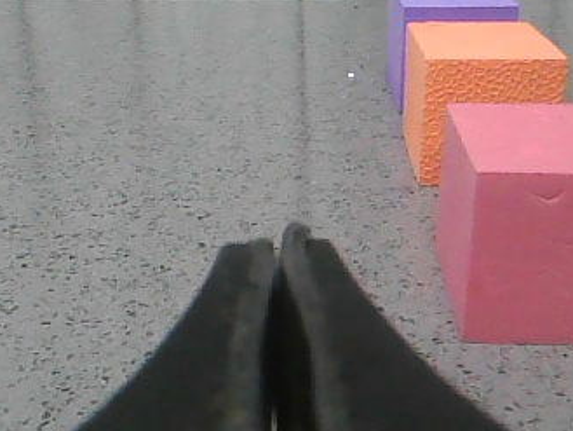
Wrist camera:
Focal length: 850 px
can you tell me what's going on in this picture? a dark, blurry gripper reaches over a speckled gray surface, with pink, orange and purple blocks lined up along the right side.
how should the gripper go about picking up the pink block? line the jaws up with two opposite sides, close them gently, and lift straight up so it doesn't bump its neighbor.
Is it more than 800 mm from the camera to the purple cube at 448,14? No.
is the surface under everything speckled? yes, it's gray with lots of little dark specks.
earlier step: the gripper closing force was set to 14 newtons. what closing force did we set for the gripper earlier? it was set to 14 newtons.
